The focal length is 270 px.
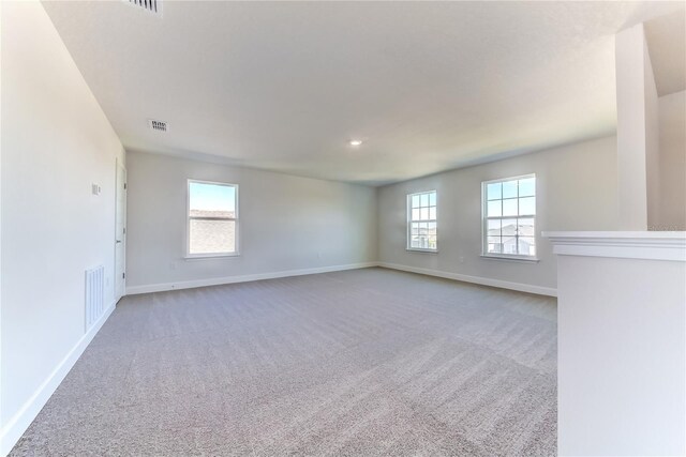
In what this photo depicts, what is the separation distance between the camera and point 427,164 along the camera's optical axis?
16.9 ft

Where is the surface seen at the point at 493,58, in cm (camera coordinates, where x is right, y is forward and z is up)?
(113, 201, 128)

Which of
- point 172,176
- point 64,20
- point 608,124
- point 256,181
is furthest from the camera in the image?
point 256,181

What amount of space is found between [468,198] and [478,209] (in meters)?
0.31

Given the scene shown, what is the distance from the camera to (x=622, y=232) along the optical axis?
0.87m

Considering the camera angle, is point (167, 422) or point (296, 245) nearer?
point (167, 422)

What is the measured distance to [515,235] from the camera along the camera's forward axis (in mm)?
4742

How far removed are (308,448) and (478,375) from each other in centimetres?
137

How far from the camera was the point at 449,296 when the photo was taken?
423cm

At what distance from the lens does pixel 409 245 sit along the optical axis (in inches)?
271

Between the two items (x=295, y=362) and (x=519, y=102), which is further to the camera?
(x=519, y=102)

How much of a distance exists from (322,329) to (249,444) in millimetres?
1585

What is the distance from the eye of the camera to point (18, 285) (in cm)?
146

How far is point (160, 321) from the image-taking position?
313cm

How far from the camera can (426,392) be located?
179cm

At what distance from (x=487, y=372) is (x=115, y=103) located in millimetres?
4249

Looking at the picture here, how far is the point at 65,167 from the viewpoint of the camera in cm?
203

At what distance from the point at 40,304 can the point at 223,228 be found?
3671 mm

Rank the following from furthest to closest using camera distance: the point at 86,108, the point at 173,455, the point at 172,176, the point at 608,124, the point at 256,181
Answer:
the point at 256,181 > the point at 172,176 > the point at 608,124 > the point at 86,108 > the point at 173,455

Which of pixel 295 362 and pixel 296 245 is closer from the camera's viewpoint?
pixel 295 362

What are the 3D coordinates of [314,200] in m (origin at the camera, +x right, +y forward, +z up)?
(-0.71, 6.64, 0.69)

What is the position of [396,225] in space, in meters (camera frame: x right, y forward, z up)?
(1.44, 7.25, 0.09)

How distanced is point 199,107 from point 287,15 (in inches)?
65.4
